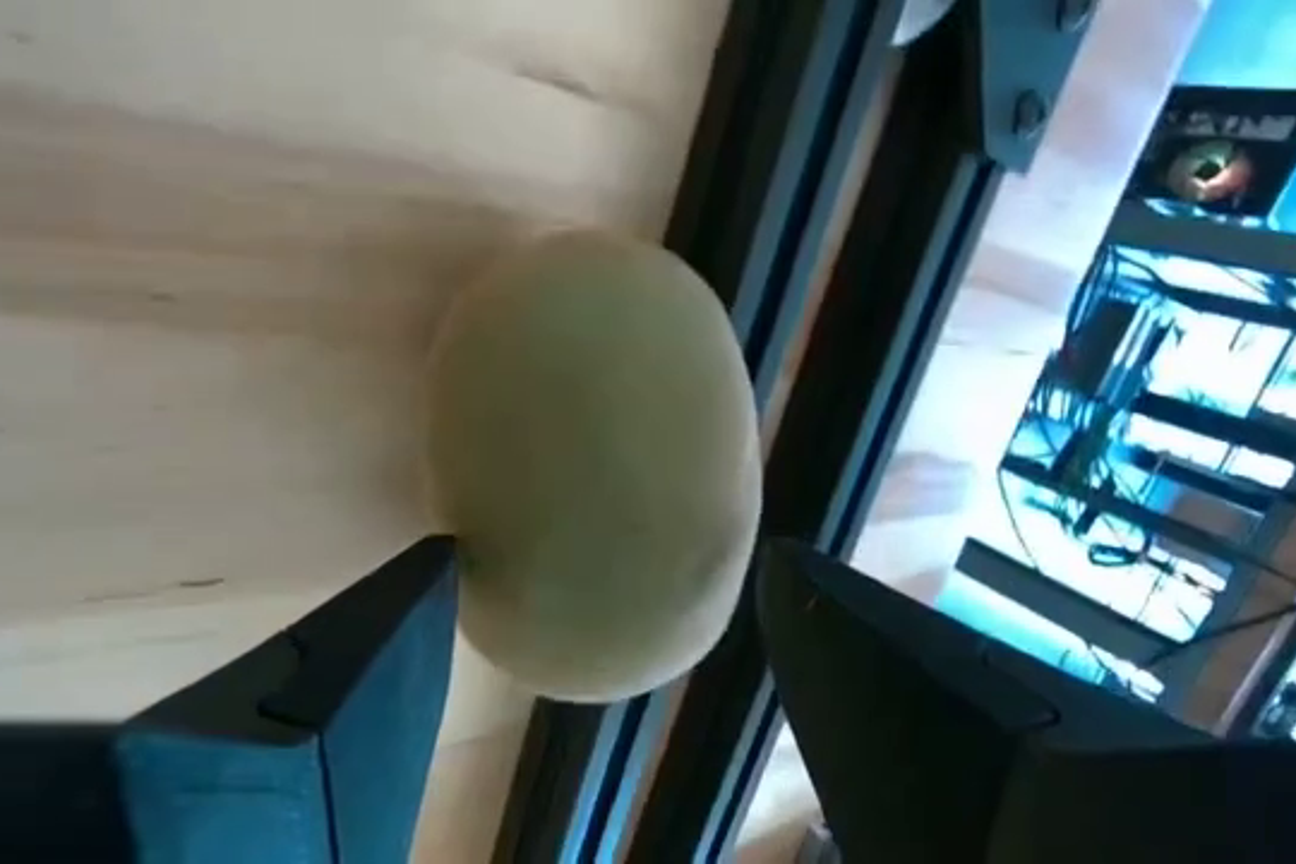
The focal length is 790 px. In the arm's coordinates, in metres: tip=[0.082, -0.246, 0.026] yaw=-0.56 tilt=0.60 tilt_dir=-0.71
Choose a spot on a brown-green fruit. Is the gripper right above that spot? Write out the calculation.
Brown-green fruit: pixel (594, 500)
Spot straight below the gripper: (614, 568)
Gap right in the image ~ -0.003 m
Gap up in the image ~ 0.011 m
Image right, in the arm's axes = (cos(yaw), sin(yaw)) = (cos(-0.56), sin(-0.56)) = (0.847, -0.531)
Image up, in the arm's axes = (-sin(yaw), cos(yaw)) = (0.531, 0.847)
Move = gap right * image right + gap up * image up = -0.003 * (0.847, -0.531) + 0.011 * (0.531, 0.847) = (0.003, 0.011) m
Target = tip + move = (0.082, -0.246) + (0.003, 0.011) = (0.085, -0.235) m
Distance to move = sqrt(0.003**2 + 0.011**2) = 0.011 m
Lined up (within 0.02 m)? 0.011 < 0.02, so yes
